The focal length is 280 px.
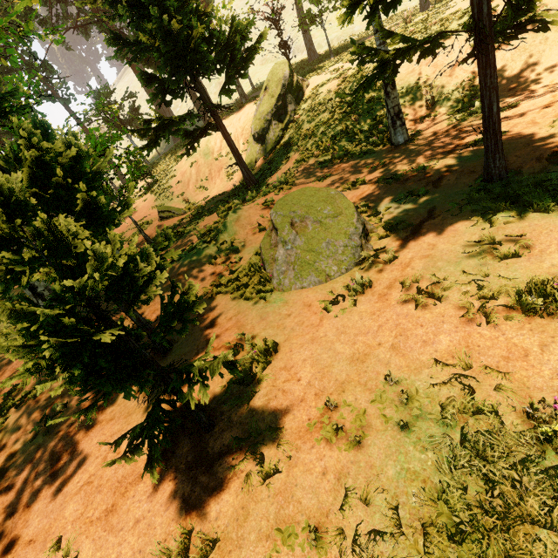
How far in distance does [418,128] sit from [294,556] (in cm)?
1362

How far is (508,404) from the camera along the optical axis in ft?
8.80

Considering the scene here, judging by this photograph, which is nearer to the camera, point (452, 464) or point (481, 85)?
point (452, 464)

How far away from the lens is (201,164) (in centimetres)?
2269

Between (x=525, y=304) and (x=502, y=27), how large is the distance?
579cm

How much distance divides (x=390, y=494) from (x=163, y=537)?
2482mm

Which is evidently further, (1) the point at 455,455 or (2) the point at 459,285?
(2) the point at 459,285

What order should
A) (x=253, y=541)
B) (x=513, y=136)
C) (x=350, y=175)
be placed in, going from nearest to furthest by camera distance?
(x=253, y=541) → (x=513, y=136) → (x=350, y=175)

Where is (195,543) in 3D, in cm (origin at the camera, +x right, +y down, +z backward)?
(-85, 269, -284)

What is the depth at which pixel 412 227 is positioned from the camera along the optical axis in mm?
6051

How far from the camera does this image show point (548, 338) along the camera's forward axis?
3.01 metres

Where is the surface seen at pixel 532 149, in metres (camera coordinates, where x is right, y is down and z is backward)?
(5.70, -2.91, -6.28)

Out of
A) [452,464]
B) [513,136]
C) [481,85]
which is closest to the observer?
[452,464]

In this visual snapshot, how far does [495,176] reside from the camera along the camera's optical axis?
19.2 ft

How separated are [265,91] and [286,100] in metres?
2.32

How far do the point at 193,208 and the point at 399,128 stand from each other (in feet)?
44.9

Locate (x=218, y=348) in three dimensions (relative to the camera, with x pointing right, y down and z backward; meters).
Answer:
(-1.18, 1.35, -5.44)

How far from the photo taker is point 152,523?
127 inches

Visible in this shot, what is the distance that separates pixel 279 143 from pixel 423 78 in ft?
27.5

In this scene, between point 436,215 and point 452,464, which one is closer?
point 452,464

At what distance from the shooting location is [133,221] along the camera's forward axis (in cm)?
1464

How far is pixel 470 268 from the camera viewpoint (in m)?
4.32

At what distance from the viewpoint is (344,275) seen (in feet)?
18.6
